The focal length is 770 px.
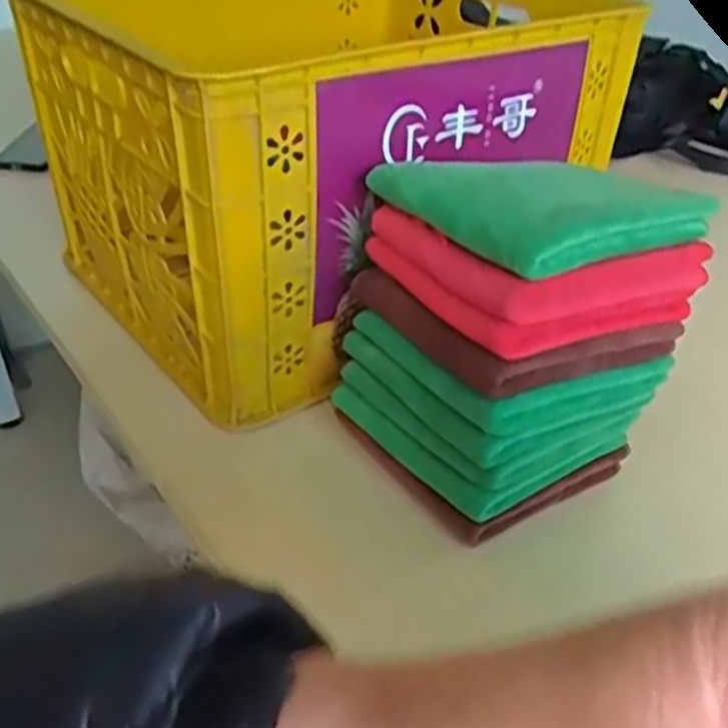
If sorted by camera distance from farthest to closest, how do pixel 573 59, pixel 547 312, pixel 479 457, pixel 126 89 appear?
pixel 573 59
pixel 126 89
pixel 479 457
pixel 547 312

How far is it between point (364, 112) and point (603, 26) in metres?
0.283

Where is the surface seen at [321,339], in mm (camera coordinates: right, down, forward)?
(-37, -21, 680)

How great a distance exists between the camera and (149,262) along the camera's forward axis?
72.2cm

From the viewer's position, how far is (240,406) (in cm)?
67.0

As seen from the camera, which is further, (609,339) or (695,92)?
(695,92)

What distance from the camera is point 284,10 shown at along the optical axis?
1019 mm

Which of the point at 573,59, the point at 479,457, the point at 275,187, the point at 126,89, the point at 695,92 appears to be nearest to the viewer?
the point at 479,457

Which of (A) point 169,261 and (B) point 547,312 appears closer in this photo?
(B) point 547,312

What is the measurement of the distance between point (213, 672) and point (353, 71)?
0.483 meters

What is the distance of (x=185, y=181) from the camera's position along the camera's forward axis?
1.924 feet

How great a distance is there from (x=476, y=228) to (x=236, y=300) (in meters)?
0.220

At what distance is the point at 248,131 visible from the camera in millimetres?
542

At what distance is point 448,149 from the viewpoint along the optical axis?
2.181 feet

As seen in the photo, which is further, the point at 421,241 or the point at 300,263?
the point at 300,263

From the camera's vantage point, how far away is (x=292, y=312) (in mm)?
644

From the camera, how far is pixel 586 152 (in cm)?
80.7

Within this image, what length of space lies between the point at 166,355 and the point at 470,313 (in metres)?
0.395

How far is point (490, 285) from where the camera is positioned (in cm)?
48.0

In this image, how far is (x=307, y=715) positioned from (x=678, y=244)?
44.5 cm

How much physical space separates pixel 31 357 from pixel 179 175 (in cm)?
230.4

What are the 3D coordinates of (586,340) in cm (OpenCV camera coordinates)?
(14.3, -1.5, 49.5)

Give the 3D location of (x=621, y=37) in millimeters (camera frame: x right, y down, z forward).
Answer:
(244, -309, 745)
